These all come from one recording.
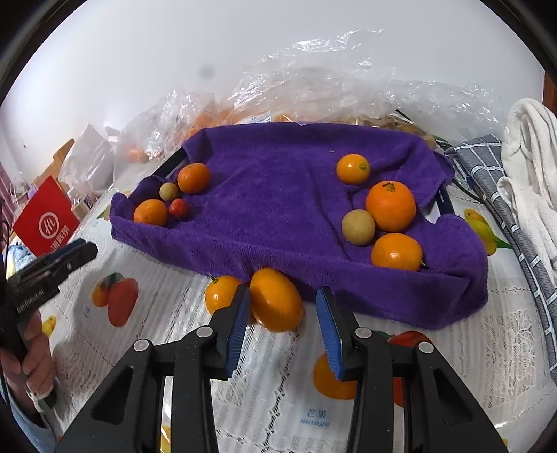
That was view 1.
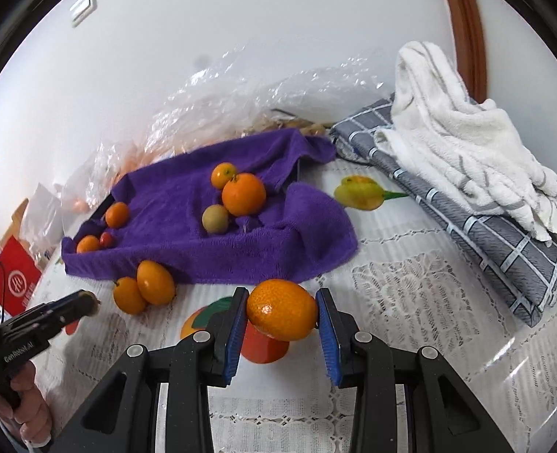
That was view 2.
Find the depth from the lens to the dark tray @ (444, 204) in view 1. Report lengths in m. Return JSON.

{"value_m": 0.146}

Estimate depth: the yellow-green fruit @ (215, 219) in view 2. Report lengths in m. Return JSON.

{"value_m": 0.197}

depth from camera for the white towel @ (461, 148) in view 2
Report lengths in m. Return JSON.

{"value_m": 0.136}

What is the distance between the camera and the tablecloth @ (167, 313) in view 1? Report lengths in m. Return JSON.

{"value_m": 0.148}

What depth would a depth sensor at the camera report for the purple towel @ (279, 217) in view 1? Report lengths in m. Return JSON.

{"value_m": 0.190}

